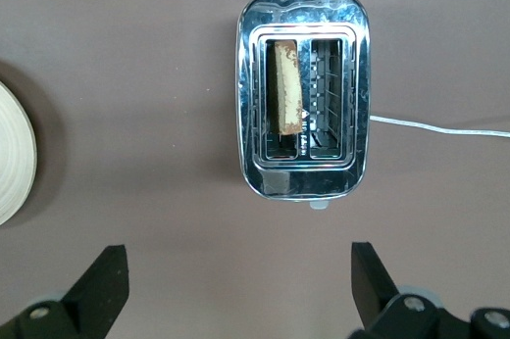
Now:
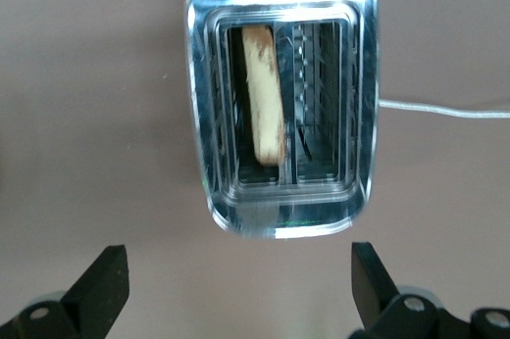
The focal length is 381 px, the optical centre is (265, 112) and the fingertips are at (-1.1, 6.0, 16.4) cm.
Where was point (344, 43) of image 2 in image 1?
[346, 54]
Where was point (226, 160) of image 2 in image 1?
[258, 137]
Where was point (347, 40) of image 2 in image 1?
[348, 52]
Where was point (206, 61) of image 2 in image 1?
[249, 61]
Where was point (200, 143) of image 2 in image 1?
[241, 122]
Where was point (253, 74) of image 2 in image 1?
[282, 67]
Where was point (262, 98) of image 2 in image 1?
[288, 82]
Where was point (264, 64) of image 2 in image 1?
[290, 60]
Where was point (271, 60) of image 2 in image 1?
[295, 58]
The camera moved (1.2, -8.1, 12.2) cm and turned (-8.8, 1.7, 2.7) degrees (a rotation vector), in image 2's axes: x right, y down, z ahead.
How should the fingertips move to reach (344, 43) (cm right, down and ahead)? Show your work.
Match in image 1: (346, 54)
Lens distortion: small
Without the rotation = (346, 54) rotated by (8.8, -1.7, -2.7) degrees = (333, -11)
Disparity in y = -11 − 43 = -54 px
Pixels from centre = -11 − 112 = -123 px
Depth = (focal length × move down − pixels from centre × move ahead) / disparity = (381 × (-8.1) − (-123) × 12.2) / (-54) = (-3086.1 − (-1500.6)) / (-54) = -1585.5 / (-54) = 29.4 cm
Right of the camera = (x − centre x) × depth / focal length = (344 − 265) × 29.4 / 381 = 6.1 cm
Down from the camera = (y − centre y) × depth / focal length = (43 − 112) × 29.4 / 381 = -5.3 cm
Offset = (right, down, depth) − fingertips = (6.1, -5.3, 29.4) − (-1.1, 6.0, 16.4) = (7.2, -11.3, 13.0) cm
Between the fingers? no
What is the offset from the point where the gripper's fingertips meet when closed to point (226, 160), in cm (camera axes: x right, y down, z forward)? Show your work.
Match in image 1: (258, 137)
Lens distortion: small
Without the rotation = (258, 137) rotated by (8.8, -1.7, -2.7) degrees = (246, 79)
Disparity in y = 79 − 160 = -81 px
Pixels from centre = 79 − 112 = -33 px
Depth = (focal length × move down − pixels from centre × move ahead) / disparity = (381 × (-8.1) − (-33) × 12.2) / (-81) = (-3086.1 − (-402.6)) / (-81) = -2683.5 / (-81) = 33.1 cm
Right of the camera = (x − centre x) × depth / focal length = (226 − 265) × 33.1 / 381 = -3.4 cm
Down from the camera = (y − centre y) × depth / focal length = (160 − 112) × 33.1 / 381 = 4.2 cm
Offset = (right, down, depth) − fingertips = (-3.4, 4.2, 33.1) − (-1.1, 6.0, 16.4) = (-2.3, -1.8, 16.7) cm
Between the fingers? no
